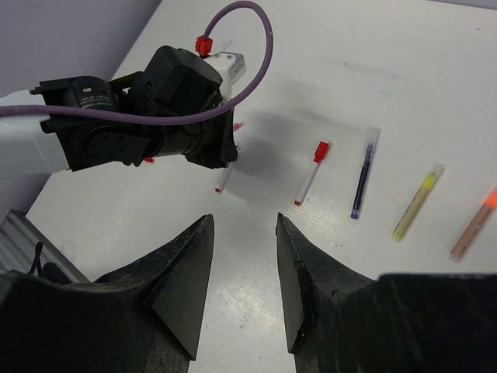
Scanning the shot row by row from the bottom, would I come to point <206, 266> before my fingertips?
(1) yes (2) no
1
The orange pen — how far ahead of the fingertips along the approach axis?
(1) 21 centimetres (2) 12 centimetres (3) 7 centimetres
2
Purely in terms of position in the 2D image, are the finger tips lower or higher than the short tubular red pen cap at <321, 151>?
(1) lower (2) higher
1
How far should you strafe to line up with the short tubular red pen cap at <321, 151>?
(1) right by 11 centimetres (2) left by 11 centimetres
1
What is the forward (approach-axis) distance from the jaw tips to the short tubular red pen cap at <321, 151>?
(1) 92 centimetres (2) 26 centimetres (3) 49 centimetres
2
